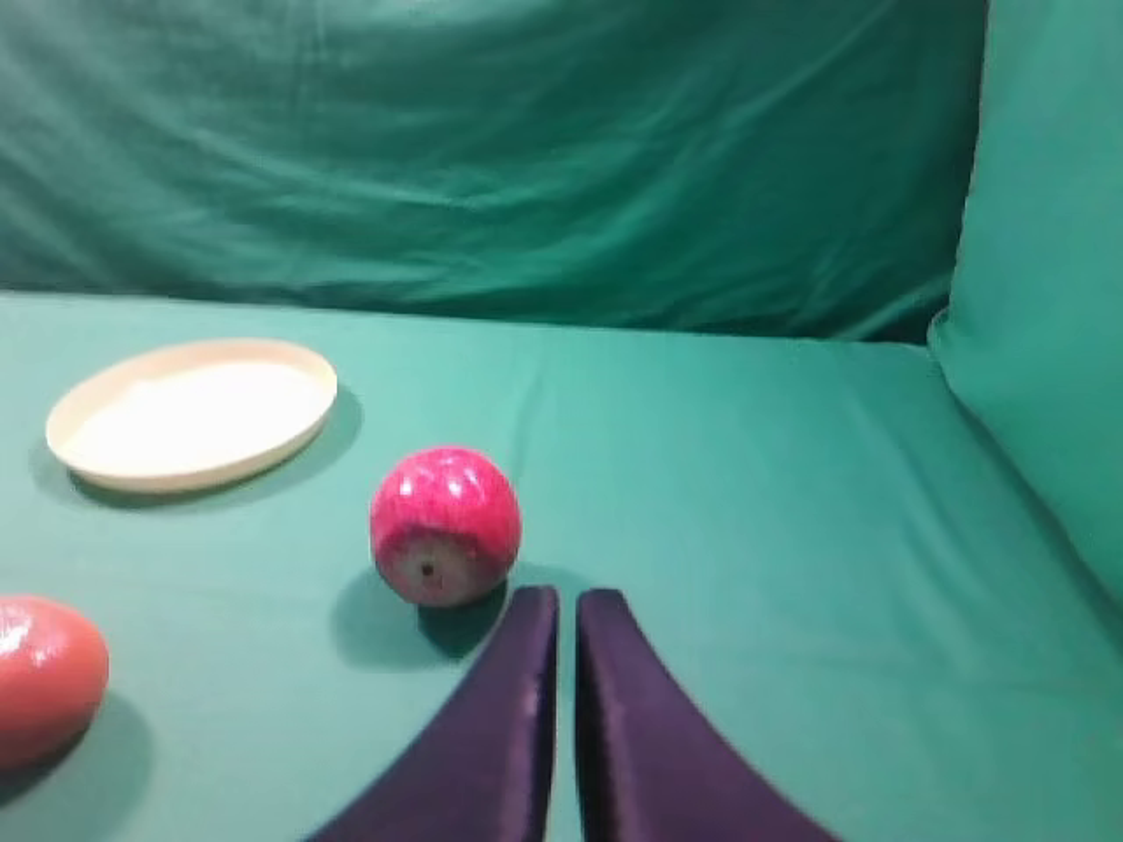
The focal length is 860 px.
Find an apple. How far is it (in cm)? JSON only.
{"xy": [446, 521], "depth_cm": 41.2}
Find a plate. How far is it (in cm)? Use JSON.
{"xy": [193, 416], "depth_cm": 61.4}
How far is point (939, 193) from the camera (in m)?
0.671
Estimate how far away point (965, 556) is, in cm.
48.3
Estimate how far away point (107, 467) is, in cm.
55.9
